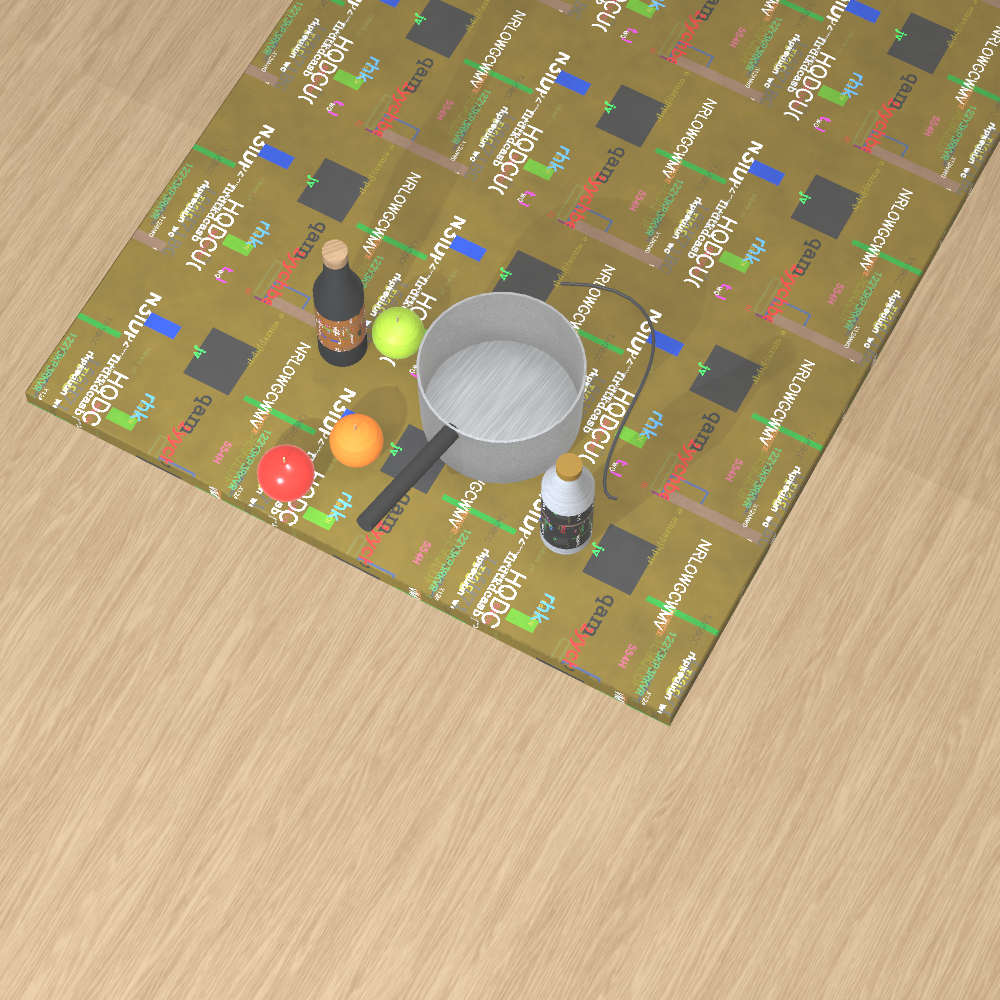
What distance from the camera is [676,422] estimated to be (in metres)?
4.011

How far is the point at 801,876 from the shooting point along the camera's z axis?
184.65 inches

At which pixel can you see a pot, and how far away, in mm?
(494, 393), 4022 mm

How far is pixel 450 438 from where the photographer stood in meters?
3.874

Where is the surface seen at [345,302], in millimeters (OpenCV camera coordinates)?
(-181, -231, 3908)

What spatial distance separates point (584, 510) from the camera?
12.600ft

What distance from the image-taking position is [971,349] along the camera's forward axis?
5049mm

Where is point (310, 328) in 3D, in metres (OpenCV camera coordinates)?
(-0.231, -0.209, 4.064)

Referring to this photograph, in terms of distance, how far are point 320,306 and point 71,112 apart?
1.434 m

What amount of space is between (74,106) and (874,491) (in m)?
1.392

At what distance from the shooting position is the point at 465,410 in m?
4.012

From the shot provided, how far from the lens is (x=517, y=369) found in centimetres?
403.6

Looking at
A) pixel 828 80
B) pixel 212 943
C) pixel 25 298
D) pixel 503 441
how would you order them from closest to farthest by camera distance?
pixel 503 441
pixel 828 80
pixel 212 943
pixel 25 298

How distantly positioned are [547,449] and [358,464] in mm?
226

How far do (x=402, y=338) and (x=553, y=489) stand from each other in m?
0.314

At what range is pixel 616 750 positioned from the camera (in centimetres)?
477.0

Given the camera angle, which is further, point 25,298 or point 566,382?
point 25,298

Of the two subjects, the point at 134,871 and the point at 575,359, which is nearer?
the point at 575,359
